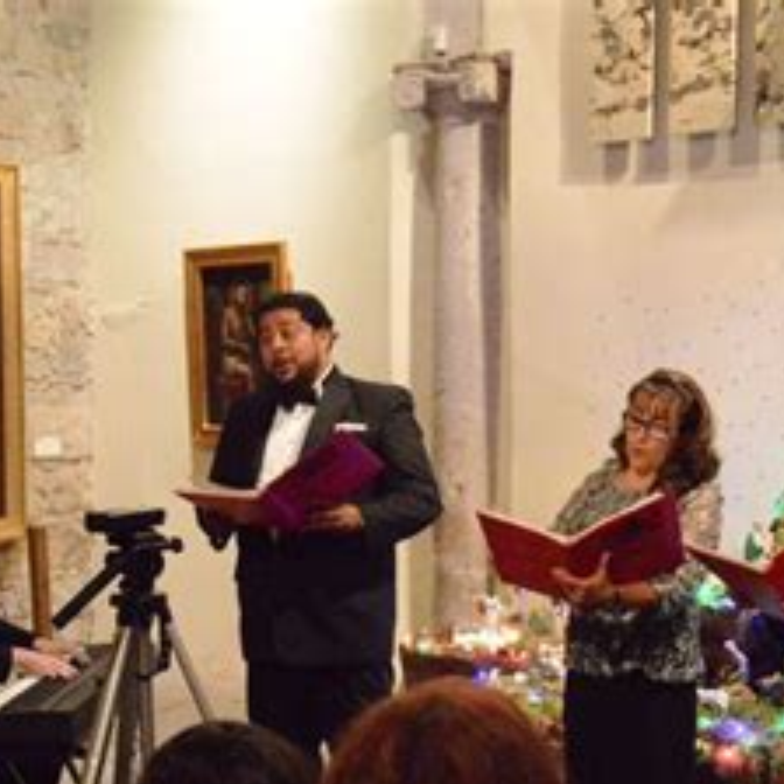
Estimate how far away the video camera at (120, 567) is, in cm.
433.6
